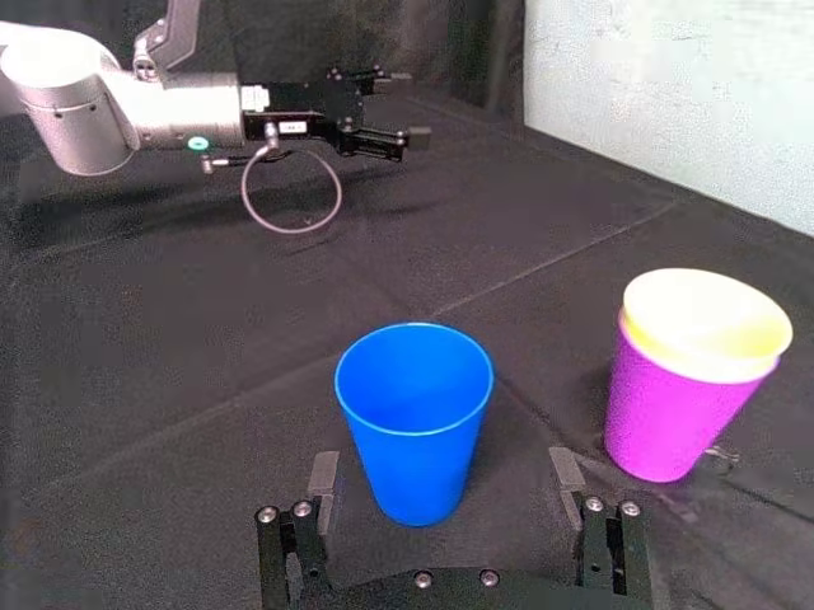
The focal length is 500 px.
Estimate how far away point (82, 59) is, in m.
0.345
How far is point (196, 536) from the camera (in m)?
0.236
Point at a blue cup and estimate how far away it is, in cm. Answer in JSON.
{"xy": [413, 381], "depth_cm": 24.3}
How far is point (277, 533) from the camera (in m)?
0.149
